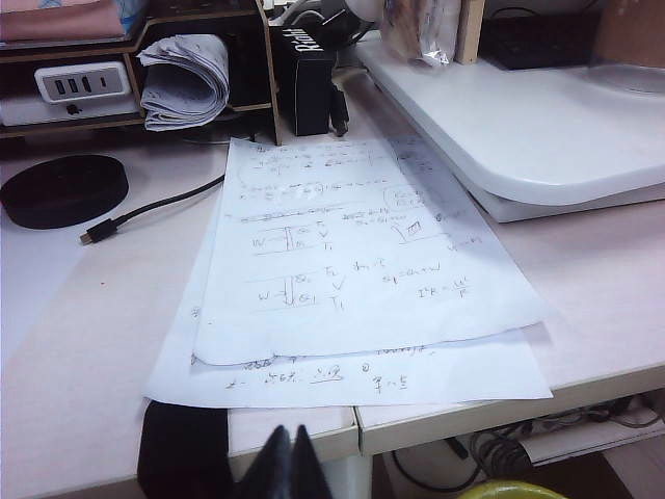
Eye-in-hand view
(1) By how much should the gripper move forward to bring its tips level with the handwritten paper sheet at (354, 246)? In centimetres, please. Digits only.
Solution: 23.8
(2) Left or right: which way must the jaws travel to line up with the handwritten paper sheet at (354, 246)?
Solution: right
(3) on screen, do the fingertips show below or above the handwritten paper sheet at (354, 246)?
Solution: below
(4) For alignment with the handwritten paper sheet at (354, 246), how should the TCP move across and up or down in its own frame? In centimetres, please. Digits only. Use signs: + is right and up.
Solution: [1.6, -10.1]
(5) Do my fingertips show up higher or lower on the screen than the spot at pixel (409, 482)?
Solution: higher
